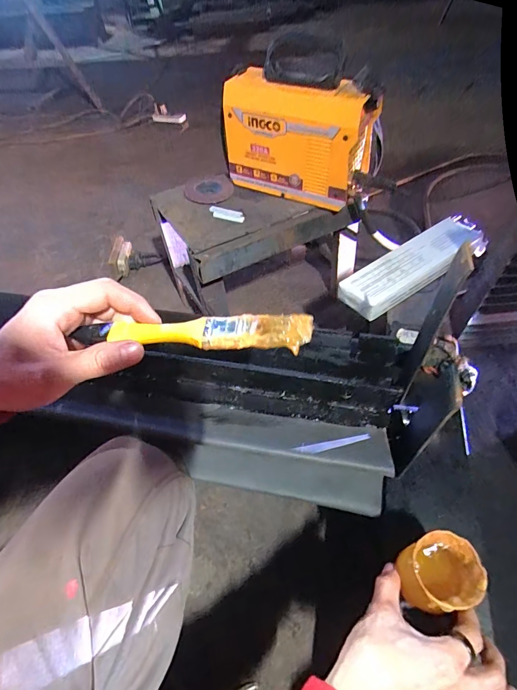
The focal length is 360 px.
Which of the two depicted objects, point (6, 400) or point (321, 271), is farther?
point (321, 271)

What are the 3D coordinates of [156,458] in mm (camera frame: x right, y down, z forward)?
(-110, 123, 394)

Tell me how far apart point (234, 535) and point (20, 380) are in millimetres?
486

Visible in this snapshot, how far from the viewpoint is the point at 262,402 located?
46.2 cm

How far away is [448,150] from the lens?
145.5 centimetres

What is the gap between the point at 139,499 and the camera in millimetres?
359

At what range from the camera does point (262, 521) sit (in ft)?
2.007

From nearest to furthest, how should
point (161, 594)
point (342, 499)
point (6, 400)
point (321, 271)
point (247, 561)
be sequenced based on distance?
point (6, 400) → point (161, 594) → point (342, 499) → point (247, 561) → point (321, 271)

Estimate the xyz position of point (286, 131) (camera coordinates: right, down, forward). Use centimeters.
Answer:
(4.8, -36.4, 62.2)

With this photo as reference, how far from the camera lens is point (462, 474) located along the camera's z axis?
0.441 metres

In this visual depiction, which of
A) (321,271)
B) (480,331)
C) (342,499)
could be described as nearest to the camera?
(342,499)

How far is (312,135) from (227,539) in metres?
0.678

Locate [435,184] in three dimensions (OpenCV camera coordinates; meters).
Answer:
(0.606, -0.552, 1.247)

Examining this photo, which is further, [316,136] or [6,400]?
[316,136]

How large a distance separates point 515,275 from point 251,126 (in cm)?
52.7

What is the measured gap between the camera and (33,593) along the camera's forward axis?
29.6cm

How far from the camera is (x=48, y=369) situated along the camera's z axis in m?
0.230

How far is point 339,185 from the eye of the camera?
646mm

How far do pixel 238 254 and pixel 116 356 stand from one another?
1.458 feet

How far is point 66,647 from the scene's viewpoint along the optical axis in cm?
28.0

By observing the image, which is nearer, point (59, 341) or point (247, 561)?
point (59, 341)

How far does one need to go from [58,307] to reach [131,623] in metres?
0.280

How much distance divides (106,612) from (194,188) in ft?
2.247
